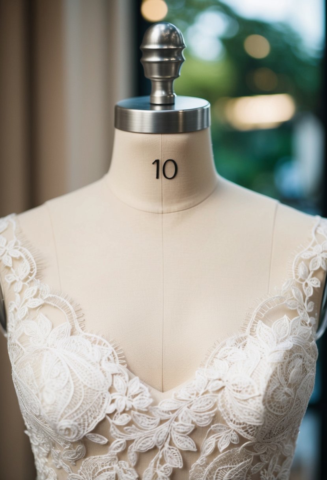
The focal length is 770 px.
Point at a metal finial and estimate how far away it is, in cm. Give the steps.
Location: (162, 60)
Edges: (162, 104), (163, 21)
Size in the image = sqrt((163 - 162)^2 + (104 - 21)^2) = 83 px
Real size: about 8.9 cm
Distance = focal length * real size / size in the image = 770 * 8.9 / 83 = 82.6 cm
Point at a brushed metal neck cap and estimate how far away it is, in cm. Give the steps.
Location: (162, 91)
Edges: (161, 133), (163, 21)
Size in the image = sqrt((163 - 161)^2 + (133 - 21)^2) = 112 px
Real size: about 12.2 cm
Distance = focal length * real size / size in the image = 770 * 12.2 / 112 = 83.9 cm
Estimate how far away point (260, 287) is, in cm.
84.2
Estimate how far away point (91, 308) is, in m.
0.823
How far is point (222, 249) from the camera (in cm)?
86.2
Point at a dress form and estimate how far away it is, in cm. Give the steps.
Location: (164, 251)
Edges: (32, 244), (286, 259)
Size in the image = sqrt((286 - 32)^2 + (259 - 244)^2) = 254 px
Real size: about 28.4 cm
Distance = focal length * real size / size in the image = 770 * 28.4 / 254 = 86.1 cm
